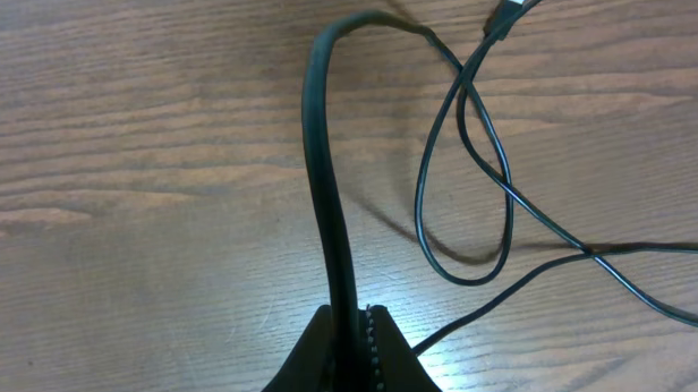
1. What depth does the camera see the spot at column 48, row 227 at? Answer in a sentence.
The camera's distance to the spot at column 48, row 227 comes out to 26.2 cm.
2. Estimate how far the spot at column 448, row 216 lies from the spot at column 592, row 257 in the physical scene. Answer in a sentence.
The distance separating the spot at column 592, row 257 and the spot at column 448, row 216 is roughly 11.3 cm.
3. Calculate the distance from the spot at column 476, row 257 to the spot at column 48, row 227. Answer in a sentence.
A string stretched from the spot at column 476, row 257 to the spot at column 48, row 227 would measure 30.9 cm.
